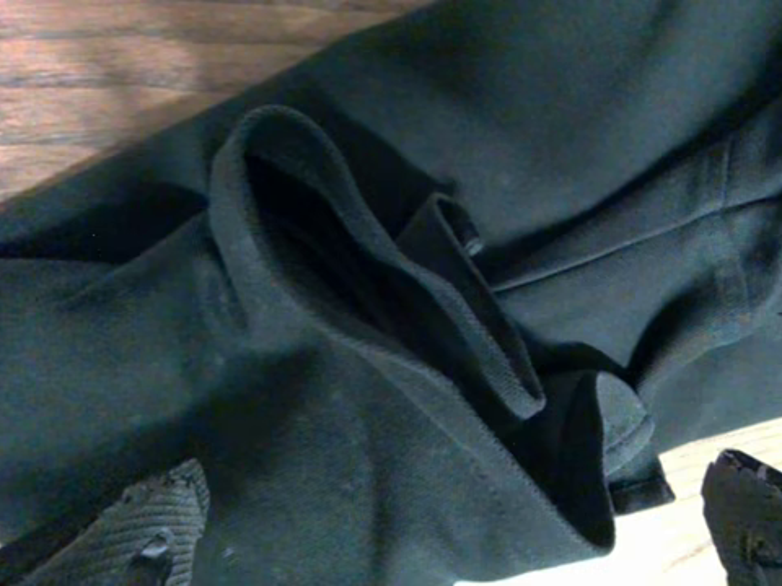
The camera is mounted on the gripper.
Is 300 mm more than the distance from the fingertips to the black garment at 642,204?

yep

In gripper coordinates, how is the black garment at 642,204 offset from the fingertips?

right: 58 mm, then up: 25 mm, then forward: 88 mm

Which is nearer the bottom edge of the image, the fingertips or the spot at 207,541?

the spot at 207,541

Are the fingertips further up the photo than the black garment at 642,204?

nope

